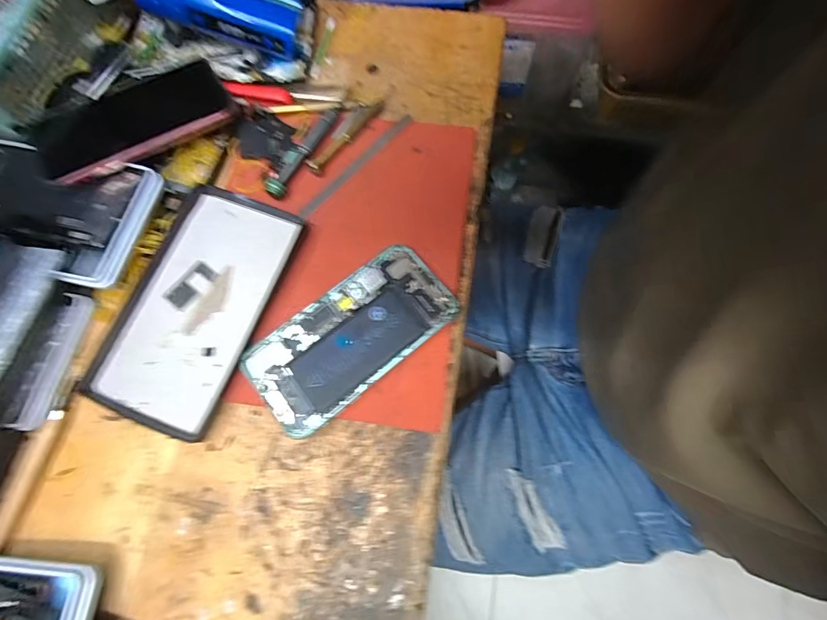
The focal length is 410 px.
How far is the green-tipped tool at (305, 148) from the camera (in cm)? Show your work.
Edge pixels: (334, 108), (271, 196)
Physical size across the view ≈ 9.0 cm
Apparent size = √((334 − 271)² + (196 − 108)²) = 108 px
Distance = focal length × physical size / apparent size = 410 × 9.0 / 108 = 34.2 cm
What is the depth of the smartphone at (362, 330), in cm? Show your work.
Edge pixels: (265, 403), (437, 277)
Physical size across the view ≈ 15.6 cm
Apparent size = √((437 − 265)² + (403 − 277)²) = 213 px
Distance = focal length × physical size / apparent size = 410 × 15.6 / 213 = 30.0 cm
